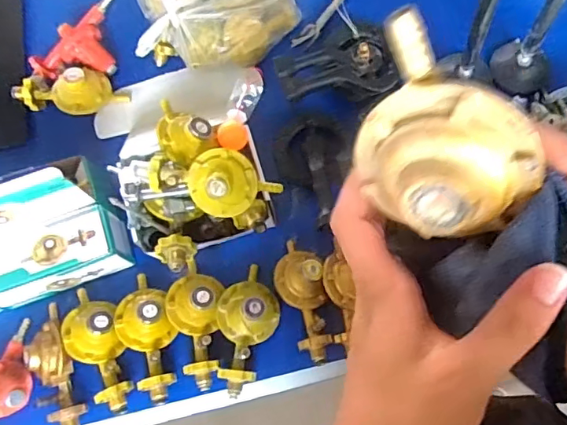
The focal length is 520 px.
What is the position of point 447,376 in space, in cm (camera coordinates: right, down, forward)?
(6.8, 6.9, 20.7)

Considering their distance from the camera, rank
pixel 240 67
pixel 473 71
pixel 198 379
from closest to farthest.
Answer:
pixel 198 379 < pixel 473 71 < pixel 240 67

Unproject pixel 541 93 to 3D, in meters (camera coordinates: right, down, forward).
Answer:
(0.413, -0.192, 0.794)

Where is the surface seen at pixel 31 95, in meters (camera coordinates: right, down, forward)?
(-0.391, -0.183, 0.891)

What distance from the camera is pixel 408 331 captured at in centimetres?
23.4

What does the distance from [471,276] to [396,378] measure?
58mm

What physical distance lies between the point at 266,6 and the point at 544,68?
47.1cm

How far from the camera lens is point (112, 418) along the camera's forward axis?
698 mm

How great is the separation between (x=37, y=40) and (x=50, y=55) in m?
0.06

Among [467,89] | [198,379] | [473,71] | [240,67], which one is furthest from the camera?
[240,67]

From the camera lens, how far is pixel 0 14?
1.02 m

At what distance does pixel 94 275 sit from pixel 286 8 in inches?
20.67

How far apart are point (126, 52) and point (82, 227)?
34.3 centimetres

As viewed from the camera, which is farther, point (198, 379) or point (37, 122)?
point (37, 122)

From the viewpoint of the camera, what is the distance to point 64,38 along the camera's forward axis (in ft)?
2.97

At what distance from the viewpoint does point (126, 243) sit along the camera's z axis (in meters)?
0.77

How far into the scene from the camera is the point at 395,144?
21.9 centimetres

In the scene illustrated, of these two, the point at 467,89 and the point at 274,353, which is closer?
the point at 467,89

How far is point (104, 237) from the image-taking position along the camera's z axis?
731mm

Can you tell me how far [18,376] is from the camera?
2.450 ft

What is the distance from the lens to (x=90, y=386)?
28.59 inches

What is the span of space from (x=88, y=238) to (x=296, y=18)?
48.9 cm

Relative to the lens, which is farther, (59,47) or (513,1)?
(59,47)
